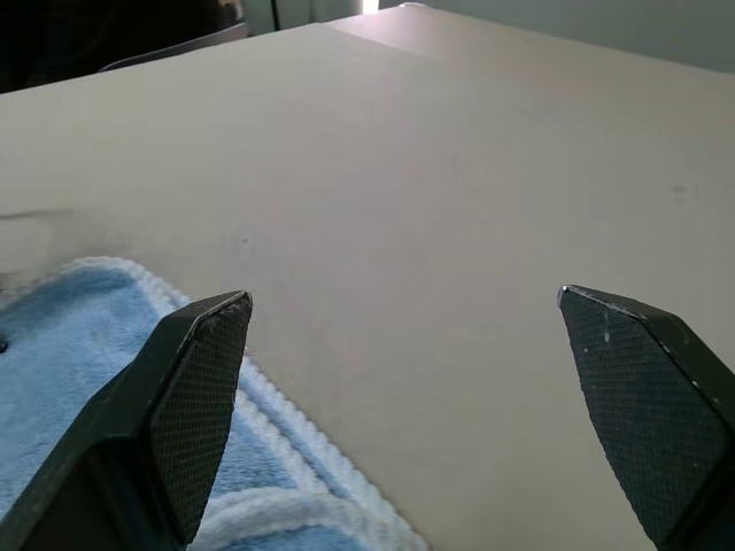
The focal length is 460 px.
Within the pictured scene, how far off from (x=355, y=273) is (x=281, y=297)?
0.04m

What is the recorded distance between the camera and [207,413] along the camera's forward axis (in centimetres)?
7.6

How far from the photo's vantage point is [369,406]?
0.581ft

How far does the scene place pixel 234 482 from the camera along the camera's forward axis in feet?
0.48

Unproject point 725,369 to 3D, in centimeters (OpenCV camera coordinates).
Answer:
(5.3, 1.4, 6.5)

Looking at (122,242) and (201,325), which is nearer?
(201,325)

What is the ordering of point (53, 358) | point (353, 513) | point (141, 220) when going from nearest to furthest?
point (353, 513), point (53, 358), point (141, 220)

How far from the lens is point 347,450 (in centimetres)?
16.2

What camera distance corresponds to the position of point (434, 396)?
177 millimetres

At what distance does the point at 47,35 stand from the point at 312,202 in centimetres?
85.9

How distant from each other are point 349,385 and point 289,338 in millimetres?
38

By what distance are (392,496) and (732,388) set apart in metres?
0.11

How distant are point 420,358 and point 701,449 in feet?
0.44

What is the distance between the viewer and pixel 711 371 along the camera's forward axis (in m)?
0.07

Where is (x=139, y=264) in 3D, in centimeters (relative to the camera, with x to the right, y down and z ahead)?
(-12.1, -0.6, 24.7)

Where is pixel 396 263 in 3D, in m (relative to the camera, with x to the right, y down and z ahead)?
(0.019, -0.006, 0.239)

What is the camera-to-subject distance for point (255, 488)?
0.479 feet

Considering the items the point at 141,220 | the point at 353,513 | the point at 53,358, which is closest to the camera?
the point at 353,513

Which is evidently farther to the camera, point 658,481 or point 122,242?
point 122,242

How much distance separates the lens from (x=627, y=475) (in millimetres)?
76

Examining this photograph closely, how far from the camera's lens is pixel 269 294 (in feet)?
0.75

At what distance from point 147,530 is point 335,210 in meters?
0.23

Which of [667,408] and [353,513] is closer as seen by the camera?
[667,408]
